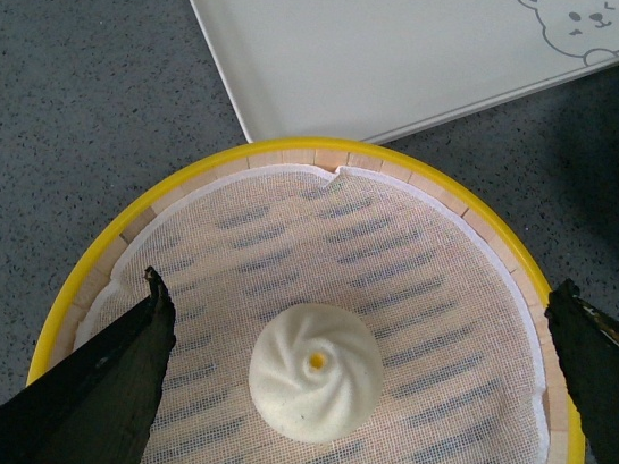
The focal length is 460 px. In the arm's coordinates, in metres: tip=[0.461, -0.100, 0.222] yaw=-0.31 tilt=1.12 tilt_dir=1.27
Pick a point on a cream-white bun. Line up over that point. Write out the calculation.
Cream-white bun: at (316, 371)
Spot straight below the gripper: (339, 393)
Offset right in the image ~ -0.009 m
Offset up in the image ~ 0.008 m
Image right, in the arm's axes = (cos(yaw), sin(yaw)) = (cos(-0.31), sin(-0.31)) = (0.952, -0.305)
Image up, in the arm's axes = (-sin(yaw), cos(yaw)) = (0.305, 0.952)
Move = offset right * image right + offset up * image up = -0.009 * (0.952, -0.305) + 0.008 * (0.305, 0.952) = (-0.006, 0.010) m
New position = tip + move = (0.461, -0.100) + (-0.006, 0.010) = (0.455, -0.090) m
Length of the move = sqrt((-0.006)**2 + 0.010**2) = 0.012 m
Lined up to begin with (within 0.02 m)? 0.012 < 0.02, so yes
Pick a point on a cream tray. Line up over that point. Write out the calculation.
Cream tray: at (409, 23)
Spot straight below the gripper: (339, 393)
Offset right in the image ~ 0.062 m
Offset up in the image ~ 0.283 m
Image right, in the arm's axes = (cos(yaw), sin(yaw)) = (cos(-0.31), sin(-0.31)) = (0.952, -0.305)
Image up, in the arm's axes = (-sin(yaw), cos(yaw)) = (0.305, 0.952)
Move = offset right * image right + offset up * image up = 0.062 * (0.952, -0.305) + 0.283 * (0.305, 0.952) = (0.145, 0.251) m
New position = tip + move = (0.461, -0.100) + (0.145, 0.251) = (0.606, 0.151) m
Length of the move = sqrt(0.145**2 + 0.251**2) = 0.290 m
Lined up to begin with (within 0.02 m)? 0.290 >= 0.02, so no
